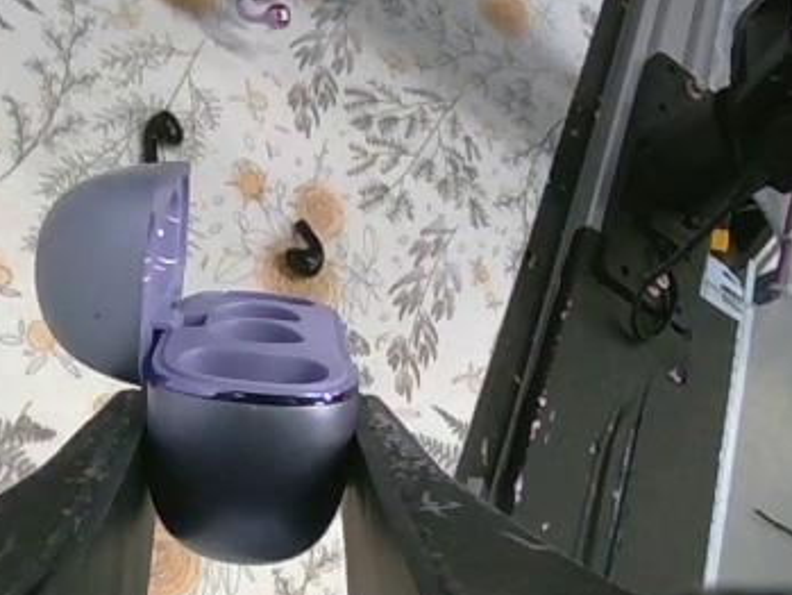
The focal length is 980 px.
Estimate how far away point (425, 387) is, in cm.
47.3
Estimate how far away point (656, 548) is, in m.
0.49
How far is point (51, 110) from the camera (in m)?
0.44
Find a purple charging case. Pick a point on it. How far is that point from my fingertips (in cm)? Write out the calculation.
Where the fingertips would meet: pixel (246, 417), depth ~ 14.9 cm
Purple charging case: pixel (239, 364), depth ~ 12.4 cm
Forward = object depth - fingertip depth = 12.4 - 14.9 = -2.5 cm
Right of the fingertips ~ -0.1 cm
Down from the fingertips ~ -1.0 cm
Straight-line distance = sqrt(forward**2 + right**2 + down**2) = sqrt((-2.5)**2 + (-0.1)**2 + (-1.0)**2) = 2.7 cm
